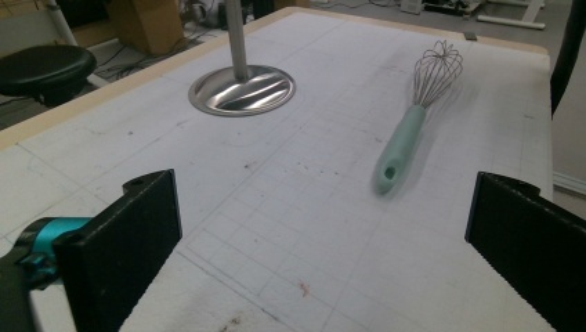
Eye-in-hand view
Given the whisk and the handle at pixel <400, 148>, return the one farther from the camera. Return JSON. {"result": "whisk"}
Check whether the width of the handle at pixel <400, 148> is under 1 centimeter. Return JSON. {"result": false}
